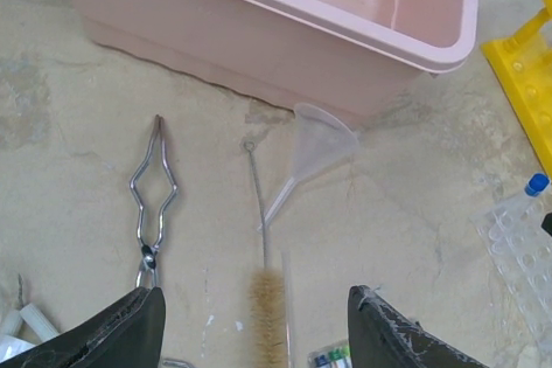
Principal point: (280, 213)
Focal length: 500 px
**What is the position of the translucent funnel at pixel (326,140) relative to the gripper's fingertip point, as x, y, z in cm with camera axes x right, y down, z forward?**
(4.8, -8.8, 29.2)

